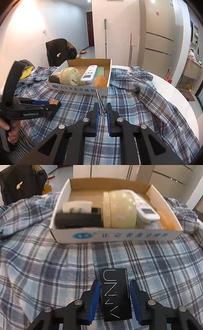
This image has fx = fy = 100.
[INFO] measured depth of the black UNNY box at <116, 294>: 11.1 cm
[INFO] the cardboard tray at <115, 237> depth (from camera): 16.5 cm
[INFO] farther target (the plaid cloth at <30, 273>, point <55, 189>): point <55, 189>
